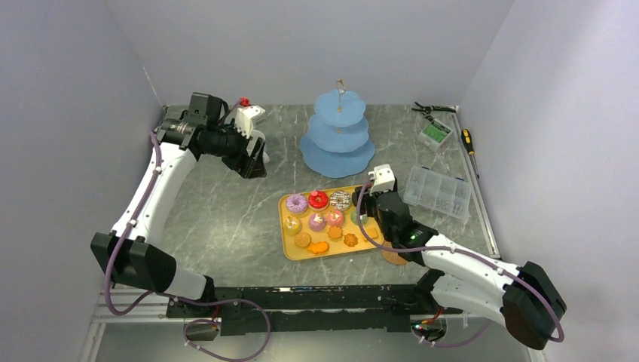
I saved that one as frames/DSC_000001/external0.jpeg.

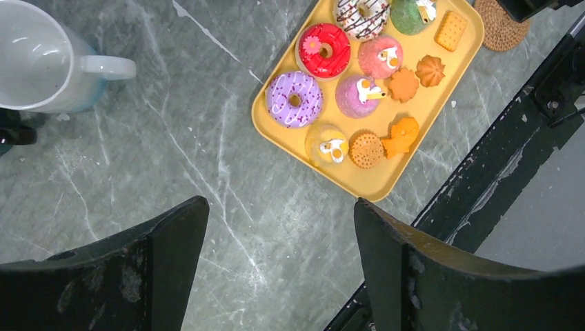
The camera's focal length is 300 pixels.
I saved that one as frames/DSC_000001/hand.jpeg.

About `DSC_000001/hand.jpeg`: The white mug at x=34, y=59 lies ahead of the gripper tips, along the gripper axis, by 19.7 cm.
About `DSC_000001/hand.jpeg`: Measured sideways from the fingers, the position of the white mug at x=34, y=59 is 26.3 cm to the left.
